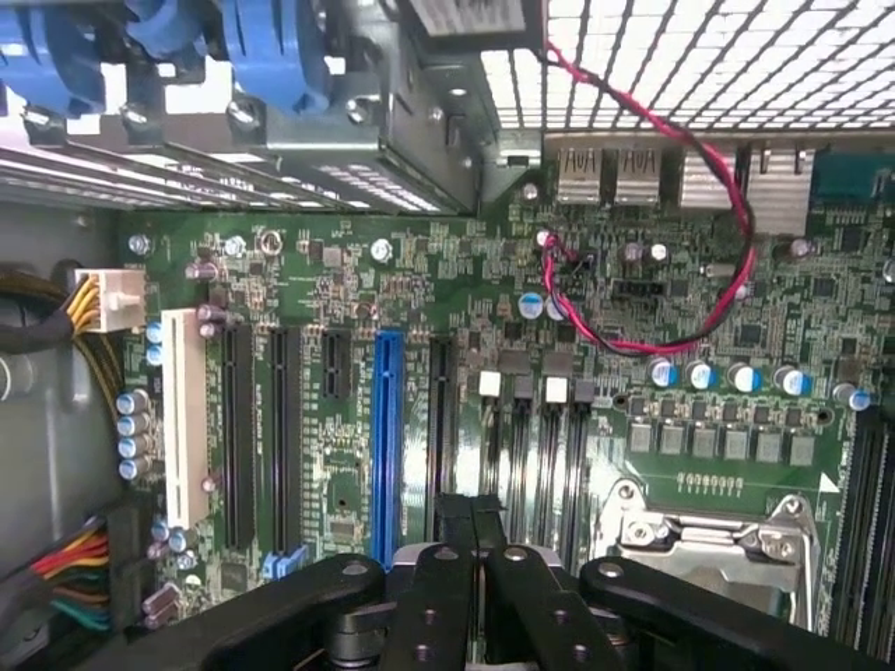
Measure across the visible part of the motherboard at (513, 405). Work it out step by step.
Physical size ~ 26.6 cm
Endpoints: (150, 396), (865, 414)
Apparent size = sqrt((865 - 150)**2 + (414 - 396)**2) = 715 px
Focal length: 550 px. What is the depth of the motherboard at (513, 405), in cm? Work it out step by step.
Depth = focal length * physical size / apparent size = 550 * 26.6 / 715 = 20.5 cm
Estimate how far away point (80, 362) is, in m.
0.217
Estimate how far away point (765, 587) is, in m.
0.193
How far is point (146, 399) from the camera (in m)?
0.227
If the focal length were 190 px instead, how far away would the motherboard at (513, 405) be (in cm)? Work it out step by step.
Depth = focal length * physical size / apparent size = 190 * 26.6 / 715 = 7.1 cm
